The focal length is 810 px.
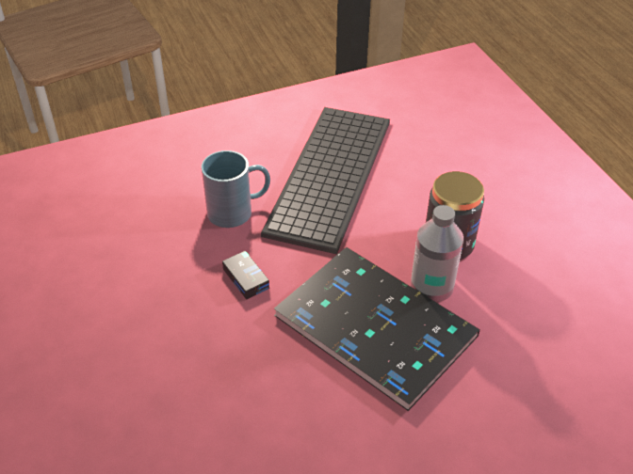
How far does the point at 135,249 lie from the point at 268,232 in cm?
22.0

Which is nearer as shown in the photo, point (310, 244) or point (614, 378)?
point (614, 378)

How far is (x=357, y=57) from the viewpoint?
107.14 inches

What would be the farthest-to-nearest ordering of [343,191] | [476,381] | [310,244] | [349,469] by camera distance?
[343,191]
[310,244]
[476,381]
[349,469]

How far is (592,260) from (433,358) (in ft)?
1.12

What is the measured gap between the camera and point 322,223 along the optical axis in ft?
4.39

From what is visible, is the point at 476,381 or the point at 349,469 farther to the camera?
the point at 476,381

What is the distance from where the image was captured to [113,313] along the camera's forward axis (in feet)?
4.01

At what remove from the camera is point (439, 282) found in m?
1.21

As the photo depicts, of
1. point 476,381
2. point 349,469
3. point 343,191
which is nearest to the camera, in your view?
point 349,469

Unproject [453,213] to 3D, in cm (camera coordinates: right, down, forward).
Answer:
(19.3, -3.4, 115.3)

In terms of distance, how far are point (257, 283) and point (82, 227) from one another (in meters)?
0.34

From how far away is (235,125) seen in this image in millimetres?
1544

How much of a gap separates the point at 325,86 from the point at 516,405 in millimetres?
783

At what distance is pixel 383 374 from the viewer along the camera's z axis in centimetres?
112.9

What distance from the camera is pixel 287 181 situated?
4.630 ft

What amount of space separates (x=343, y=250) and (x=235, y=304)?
0.19m

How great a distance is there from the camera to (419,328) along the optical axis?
1186 millimetres

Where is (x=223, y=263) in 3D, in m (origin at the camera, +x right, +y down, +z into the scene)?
(-0.145, 0.042, 1.269)

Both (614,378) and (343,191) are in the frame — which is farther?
(343,191)

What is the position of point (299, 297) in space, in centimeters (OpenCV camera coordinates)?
(-2.6, 9.1, 122.4)

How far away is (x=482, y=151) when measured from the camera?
149.2 cm

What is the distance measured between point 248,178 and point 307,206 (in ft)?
0.39
